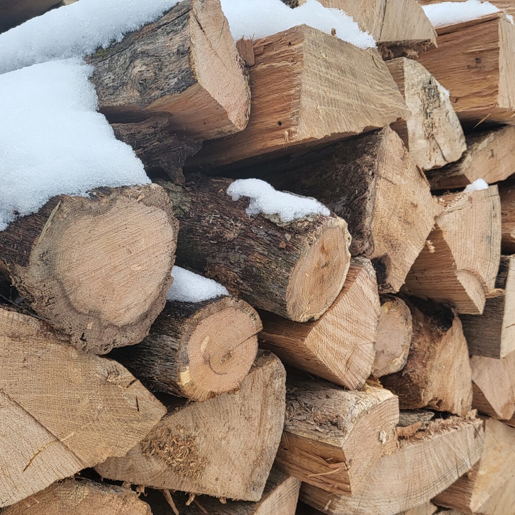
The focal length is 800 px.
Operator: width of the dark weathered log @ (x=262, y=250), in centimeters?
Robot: 8.0 centimeters.
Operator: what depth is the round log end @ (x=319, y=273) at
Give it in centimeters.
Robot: 73.3 centimeters.
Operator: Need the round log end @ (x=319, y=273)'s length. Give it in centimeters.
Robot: 10.2 centimeters.
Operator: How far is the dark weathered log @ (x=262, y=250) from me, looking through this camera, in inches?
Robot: 28.2 inches.
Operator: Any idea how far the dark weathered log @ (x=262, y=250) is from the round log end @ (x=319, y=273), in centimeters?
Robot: 5.7 centimeters.
